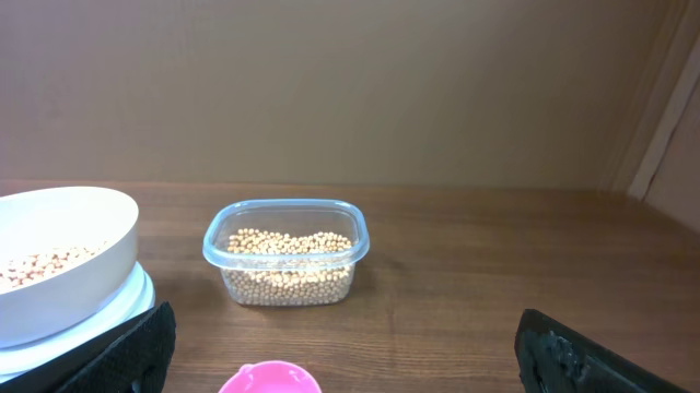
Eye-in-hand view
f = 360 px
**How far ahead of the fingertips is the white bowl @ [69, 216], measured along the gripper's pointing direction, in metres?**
0.241 metres.

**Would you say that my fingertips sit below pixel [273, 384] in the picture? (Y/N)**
N.

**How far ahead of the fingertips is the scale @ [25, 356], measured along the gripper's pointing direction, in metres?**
0.108 metres.

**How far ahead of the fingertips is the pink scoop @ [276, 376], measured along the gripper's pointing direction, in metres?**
0.106 metres.

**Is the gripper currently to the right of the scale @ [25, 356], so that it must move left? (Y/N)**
Y.

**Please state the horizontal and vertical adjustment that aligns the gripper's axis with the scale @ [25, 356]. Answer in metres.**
0.231 metres to the left, 0.139 metres down.

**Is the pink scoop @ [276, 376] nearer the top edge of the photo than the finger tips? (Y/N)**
N.

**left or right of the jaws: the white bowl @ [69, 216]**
Left.

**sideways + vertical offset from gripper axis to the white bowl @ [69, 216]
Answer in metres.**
0.282 metres to the left, 0.096 metres down.

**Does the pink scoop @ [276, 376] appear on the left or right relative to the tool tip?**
Left.

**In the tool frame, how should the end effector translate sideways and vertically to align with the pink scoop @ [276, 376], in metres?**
0.051 metres to the left, 0.153 metres down.

